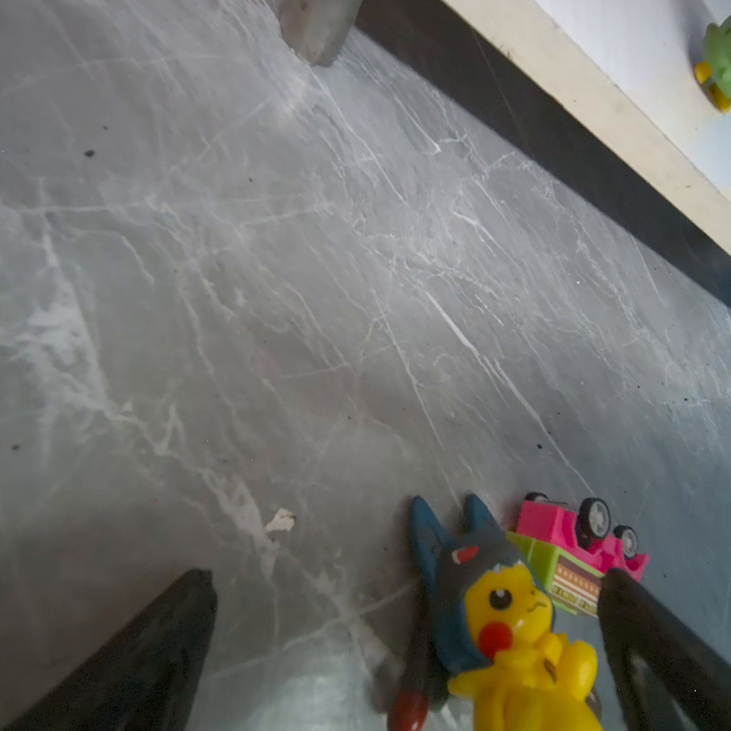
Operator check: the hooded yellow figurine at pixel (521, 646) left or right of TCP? Right, judging by the image.
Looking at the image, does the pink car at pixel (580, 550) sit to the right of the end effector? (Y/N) Y
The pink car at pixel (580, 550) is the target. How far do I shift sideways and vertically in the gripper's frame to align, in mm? Go 61 millimeters to the right and 31 millimeters down.
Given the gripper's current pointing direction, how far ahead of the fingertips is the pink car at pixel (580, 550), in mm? 36 millimeters from the fingertips.
